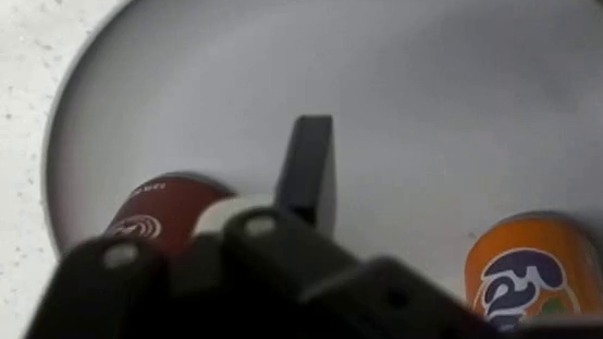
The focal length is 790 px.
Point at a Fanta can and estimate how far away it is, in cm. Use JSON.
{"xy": [534, 278], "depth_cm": 29.2}
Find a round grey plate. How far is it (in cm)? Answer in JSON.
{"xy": [379, 22], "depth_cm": 29.5}
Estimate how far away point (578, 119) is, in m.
0.31
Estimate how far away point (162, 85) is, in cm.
31.0
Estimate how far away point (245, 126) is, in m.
0.32
